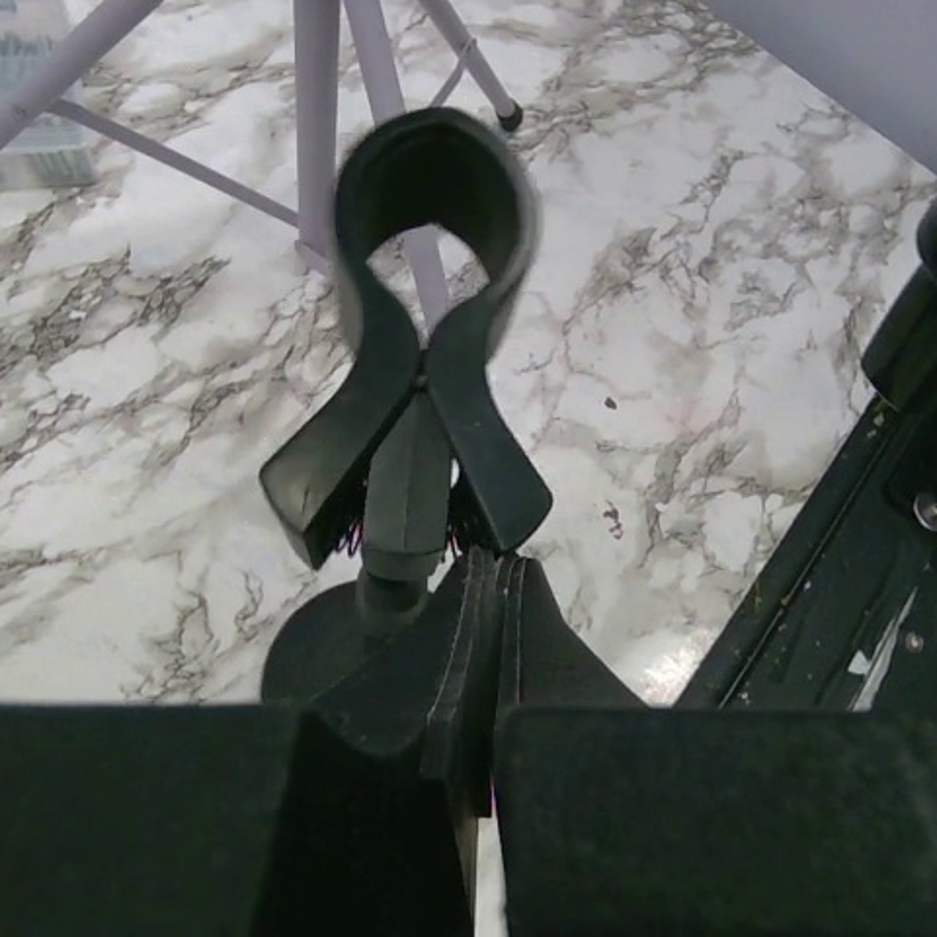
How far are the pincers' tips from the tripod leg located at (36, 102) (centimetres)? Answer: roughly 34.2 centimetres
